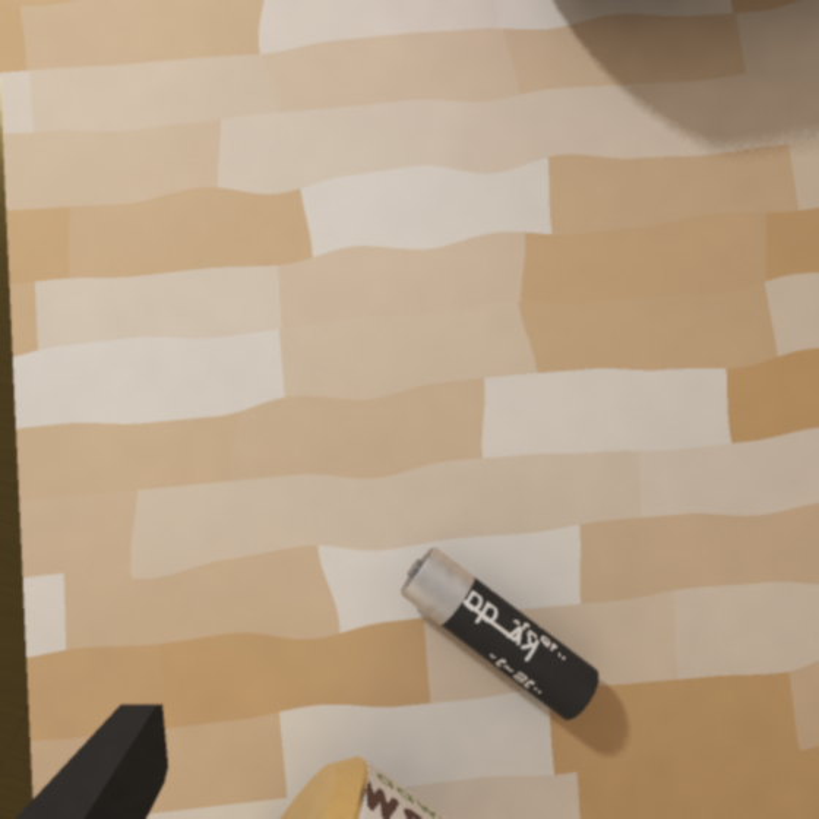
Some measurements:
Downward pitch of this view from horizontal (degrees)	85
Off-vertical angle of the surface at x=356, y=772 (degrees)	3
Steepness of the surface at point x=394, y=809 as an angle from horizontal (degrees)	86
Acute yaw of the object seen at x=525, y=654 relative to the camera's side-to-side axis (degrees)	37
